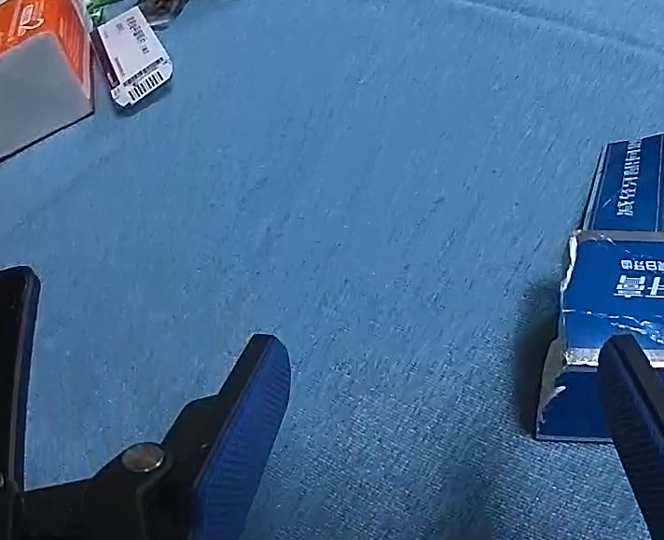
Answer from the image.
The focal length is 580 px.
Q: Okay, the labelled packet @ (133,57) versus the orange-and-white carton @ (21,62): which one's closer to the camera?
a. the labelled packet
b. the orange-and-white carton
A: b. the orange-and-white carton
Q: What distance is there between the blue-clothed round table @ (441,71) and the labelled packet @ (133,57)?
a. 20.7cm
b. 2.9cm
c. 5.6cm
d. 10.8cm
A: a. 20.7cm
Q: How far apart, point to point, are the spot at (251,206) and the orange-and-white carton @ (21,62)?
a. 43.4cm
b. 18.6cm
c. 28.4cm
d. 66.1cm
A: b. 18.6cm
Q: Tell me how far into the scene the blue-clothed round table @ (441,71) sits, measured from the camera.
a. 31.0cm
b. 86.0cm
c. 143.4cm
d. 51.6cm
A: a. 31.0cm
